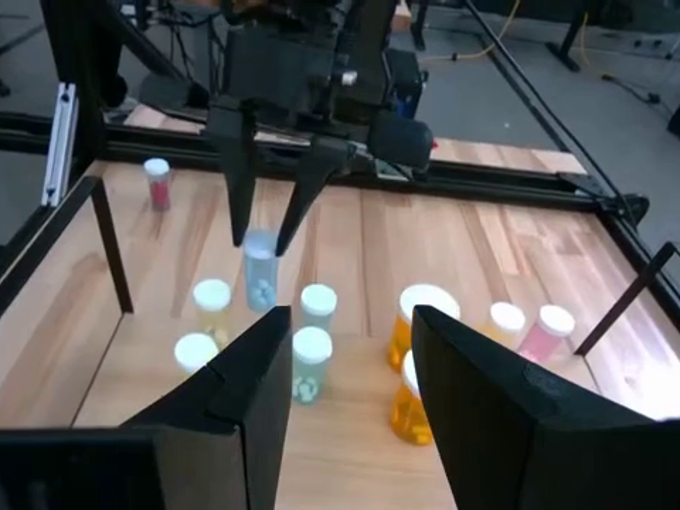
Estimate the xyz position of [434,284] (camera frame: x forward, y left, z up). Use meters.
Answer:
(0.527, -0.106, -0.032)

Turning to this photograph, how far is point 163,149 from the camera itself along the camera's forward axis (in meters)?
0.633

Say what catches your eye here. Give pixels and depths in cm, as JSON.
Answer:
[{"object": "pink-topped bottle", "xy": [157, 184], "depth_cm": 53.2}, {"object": "small bluish-green medicine bottle", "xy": [258, 272], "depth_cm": 31.7}]

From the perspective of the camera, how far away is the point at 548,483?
5.8cm

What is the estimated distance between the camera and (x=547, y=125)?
9.431ft

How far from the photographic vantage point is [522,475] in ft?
0.209

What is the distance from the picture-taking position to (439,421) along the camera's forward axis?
0.298ft

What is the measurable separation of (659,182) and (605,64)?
1.820 meters

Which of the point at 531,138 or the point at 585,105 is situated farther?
the point at 585,105

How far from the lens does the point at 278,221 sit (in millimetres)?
571

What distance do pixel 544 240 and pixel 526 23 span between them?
4.052 meters

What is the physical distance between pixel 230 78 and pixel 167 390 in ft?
0.745

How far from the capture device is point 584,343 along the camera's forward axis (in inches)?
16.23

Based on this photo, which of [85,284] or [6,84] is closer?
[85,284]

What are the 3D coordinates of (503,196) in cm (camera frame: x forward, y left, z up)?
(66.7, -23.2, 8.4)

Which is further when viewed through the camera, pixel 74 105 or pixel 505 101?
pixel 505 101

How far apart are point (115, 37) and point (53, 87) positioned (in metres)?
2.396

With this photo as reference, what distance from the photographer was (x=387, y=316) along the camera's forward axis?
0.480 meters
